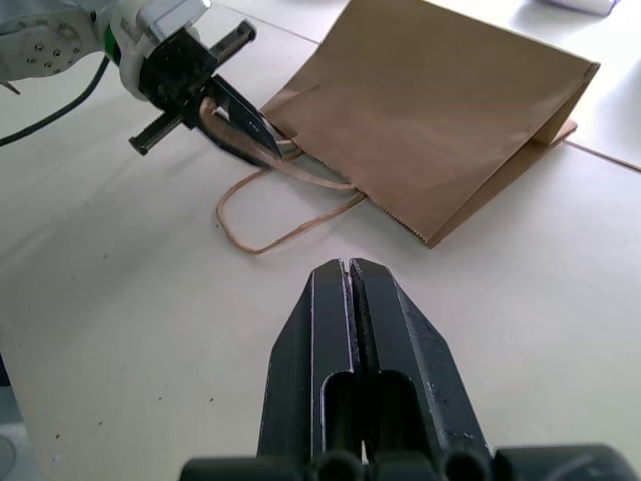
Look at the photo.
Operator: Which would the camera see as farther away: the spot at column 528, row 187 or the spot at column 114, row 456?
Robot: The spot at column 528, row 187.
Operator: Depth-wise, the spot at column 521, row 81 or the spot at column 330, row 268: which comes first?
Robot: The spot at column 330, row 268.
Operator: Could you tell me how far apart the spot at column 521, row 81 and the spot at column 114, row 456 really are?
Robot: 320 mm.
